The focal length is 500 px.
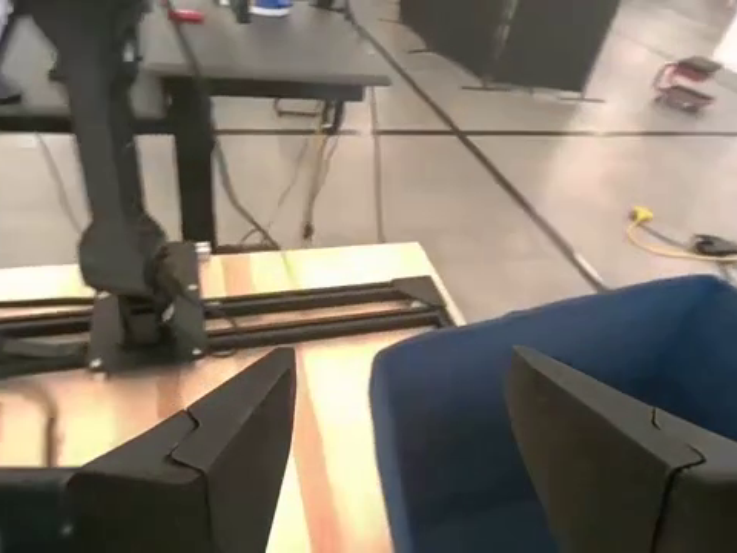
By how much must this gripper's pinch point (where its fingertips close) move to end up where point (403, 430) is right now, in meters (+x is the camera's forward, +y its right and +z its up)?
(0.252, 0.018, -0.093)

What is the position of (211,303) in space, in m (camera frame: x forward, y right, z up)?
(0.632, -0.202, -0.034)

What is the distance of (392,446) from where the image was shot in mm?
267

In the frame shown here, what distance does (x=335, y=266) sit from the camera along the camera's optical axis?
74.9 centimetres

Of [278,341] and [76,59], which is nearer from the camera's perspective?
[76,59]

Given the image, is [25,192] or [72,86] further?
[25,192]

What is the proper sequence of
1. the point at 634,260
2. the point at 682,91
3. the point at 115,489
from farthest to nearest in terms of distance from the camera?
the point at 682,91, the point at 634,260, the point at 115,489

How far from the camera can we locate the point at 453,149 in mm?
3004

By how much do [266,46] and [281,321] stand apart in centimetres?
68.7

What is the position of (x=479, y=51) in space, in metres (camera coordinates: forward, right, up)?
(3.880, 0.858, 1.741)

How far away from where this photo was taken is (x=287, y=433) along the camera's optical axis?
95mm

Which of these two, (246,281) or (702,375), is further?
(246,281)

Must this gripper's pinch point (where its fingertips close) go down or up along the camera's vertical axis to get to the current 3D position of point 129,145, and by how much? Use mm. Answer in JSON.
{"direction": "up", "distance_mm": 134}

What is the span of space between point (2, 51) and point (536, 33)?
399.0cm

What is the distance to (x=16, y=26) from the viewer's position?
28.0cm

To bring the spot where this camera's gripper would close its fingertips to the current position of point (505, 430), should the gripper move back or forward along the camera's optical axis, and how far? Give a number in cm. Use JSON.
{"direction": "forward", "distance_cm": 30.1}

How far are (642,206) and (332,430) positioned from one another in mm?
2782

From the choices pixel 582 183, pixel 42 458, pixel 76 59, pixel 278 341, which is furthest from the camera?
pixel 582 183

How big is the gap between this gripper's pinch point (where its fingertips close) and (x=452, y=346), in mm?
223

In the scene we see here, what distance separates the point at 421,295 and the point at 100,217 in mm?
420

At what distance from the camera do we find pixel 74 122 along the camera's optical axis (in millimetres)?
393

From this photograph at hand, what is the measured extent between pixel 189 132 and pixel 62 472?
100.4 centimetres

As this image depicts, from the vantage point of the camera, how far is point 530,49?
370.0cm

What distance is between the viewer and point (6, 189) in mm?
2043

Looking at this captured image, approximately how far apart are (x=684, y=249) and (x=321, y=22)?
7.108ft

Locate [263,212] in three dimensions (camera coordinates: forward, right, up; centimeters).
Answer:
(206.2, -43.8, 26.4)

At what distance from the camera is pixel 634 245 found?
2480mm
